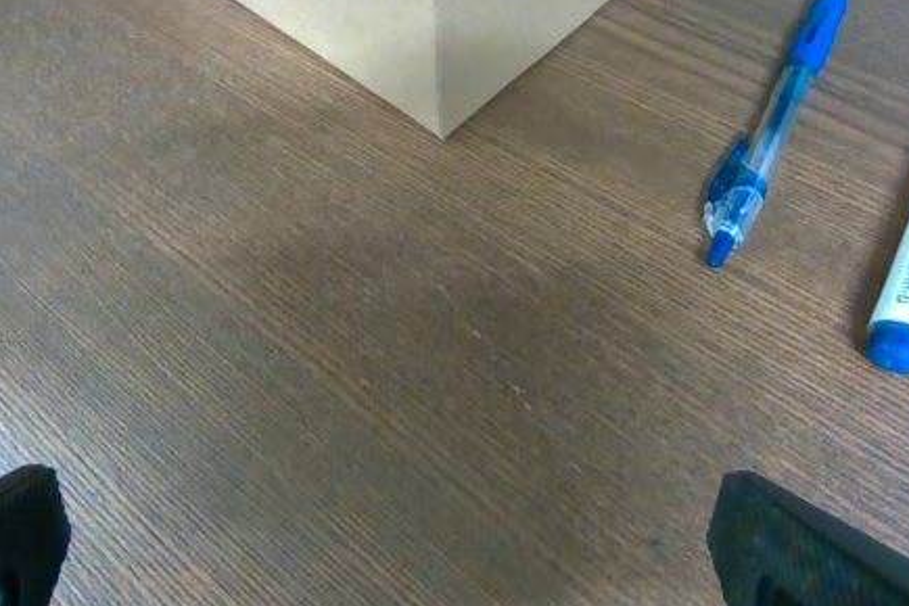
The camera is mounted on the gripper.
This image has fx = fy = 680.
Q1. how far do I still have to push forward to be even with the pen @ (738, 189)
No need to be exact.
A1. It's 13 cm.

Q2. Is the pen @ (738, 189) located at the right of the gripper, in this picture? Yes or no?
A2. Yes

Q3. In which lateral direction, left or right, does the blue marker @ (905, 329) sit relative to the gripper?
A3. That's right.

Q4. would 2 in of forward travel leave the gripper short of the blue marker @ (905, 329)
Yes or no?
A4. Yes

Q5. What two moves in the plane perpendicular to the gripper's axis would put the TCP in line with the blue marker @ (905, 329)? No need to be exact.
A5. Move 14 cm to the right and 2 cm down.

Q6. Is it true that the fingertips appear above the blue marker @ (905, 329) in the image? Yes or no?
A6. No.

